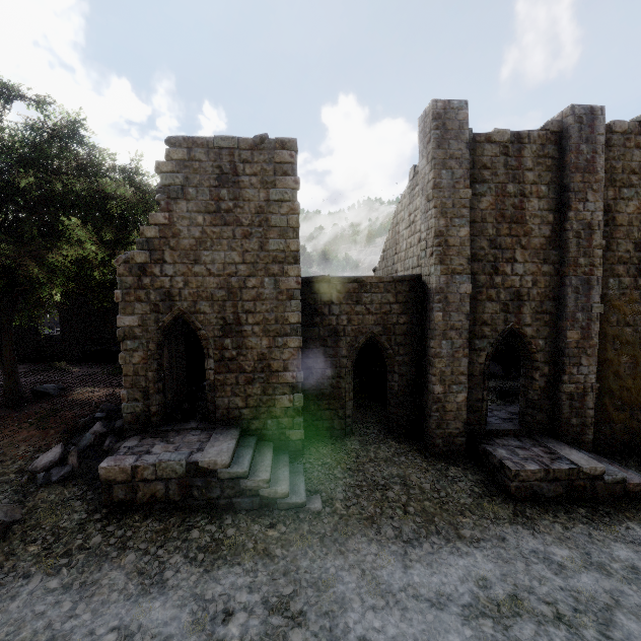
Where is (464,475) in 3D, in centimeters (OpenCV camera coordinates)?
(493, 531, 1110)

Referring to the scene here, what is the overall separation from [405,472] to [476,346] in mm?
5276

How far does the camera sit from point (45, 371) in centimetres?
1963

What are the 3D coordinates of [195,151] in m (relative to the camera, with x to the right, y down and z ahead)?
(-4.09, -5.52, 10.65)

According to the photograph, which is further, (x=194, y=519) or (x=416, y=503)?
(x=416, y=503)

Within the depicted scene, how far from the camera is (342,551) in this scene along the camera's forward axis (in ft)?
26.9

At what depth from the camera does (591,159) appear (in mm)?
11570

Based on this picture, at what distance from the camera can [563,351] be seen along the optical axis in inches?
475

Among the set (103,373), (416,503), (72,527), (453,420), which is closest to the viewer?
(72,527)

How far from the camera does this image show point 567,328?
470 inches

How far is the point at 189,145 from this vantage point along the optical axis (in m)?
10.6

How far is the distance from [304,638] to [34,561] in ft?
20.7

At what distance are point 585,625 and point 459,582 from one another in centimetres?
251

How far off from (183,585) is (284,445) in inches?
195

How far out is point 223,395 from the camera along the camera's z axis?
11.2m

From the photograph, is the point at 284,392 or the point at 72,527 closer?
the point at 72,527

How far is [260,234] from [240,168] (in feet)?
7.32

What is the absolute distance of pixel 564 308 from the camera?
473 inches

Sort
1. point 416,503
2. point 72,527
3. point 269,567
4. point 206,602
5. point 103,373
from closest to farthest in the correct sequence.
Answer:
point 206,602 → point 269,567 → point 72,527 → point 416,503 → point 103,373

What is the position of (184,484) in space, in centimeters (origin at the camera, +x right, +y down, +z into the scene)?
(-377, 454, 898)

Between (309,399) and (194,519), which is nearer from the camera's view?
(194,519)

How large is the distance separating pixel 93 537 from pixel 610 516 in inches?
570

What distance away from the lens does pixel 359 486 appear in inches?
408
